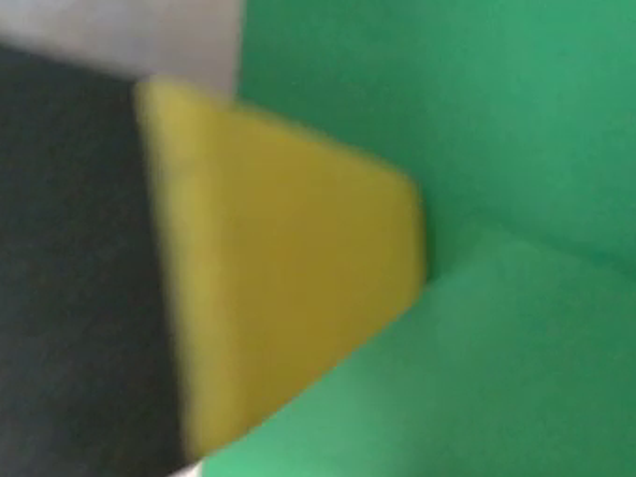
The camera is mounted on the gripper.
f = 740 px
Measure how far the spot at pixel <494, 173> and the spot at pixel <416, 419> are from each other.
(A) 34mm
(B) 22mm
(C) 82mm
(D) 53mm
(A)
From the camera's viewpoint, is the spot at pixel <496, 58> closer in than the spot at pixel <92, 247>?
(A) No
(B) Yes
(A)
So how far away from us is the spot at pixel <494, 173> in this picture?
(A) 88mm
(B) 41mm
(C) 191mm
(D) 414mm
(A)
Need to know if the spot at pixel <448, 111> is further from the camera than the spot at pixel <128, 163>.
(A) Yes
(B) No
(A)
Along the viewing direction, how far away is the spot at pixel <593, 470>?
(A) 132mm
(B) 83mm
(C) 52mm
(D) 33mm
(B)
